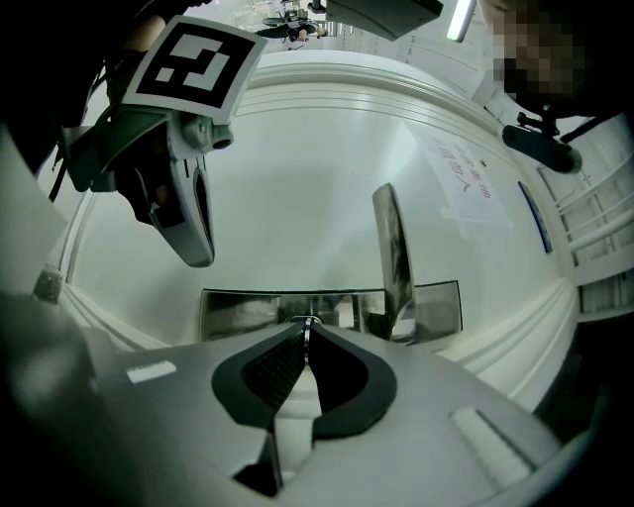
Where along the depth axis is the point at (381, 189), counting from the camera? 12.4 centimeters
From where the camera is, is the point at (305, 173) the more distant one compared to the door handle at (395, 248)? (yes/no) yes
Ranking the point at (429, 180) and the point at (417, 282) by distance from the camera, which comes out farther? the point at (429, 180)
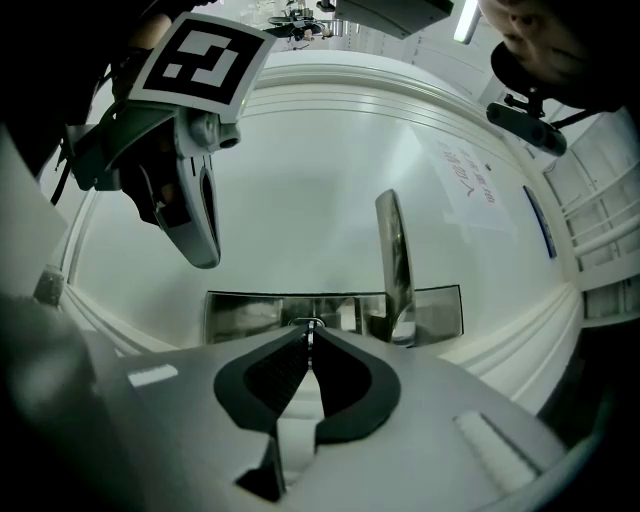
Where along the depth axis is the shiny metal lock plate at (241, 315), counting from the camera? 15.5 centimeters
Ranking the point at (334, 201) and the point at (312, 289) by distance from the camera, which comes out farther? the point at (334, 201)
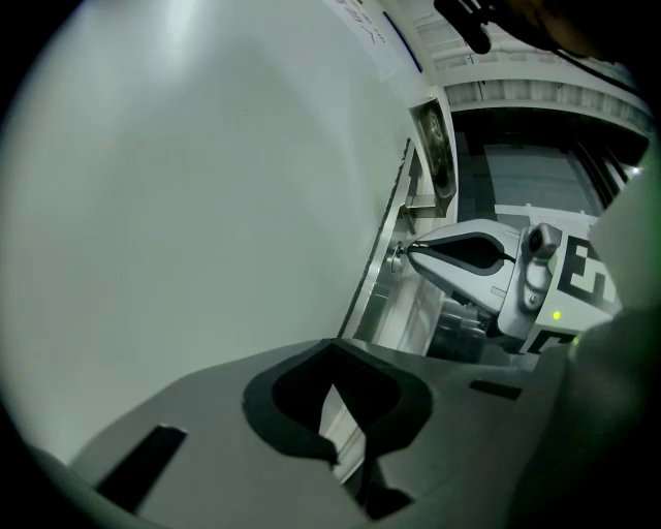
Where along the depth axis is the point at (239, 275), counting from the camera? 7.4 centimeters
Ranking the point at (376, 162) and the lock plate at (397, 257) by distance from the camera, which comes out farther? the lock plate at (397, 257)
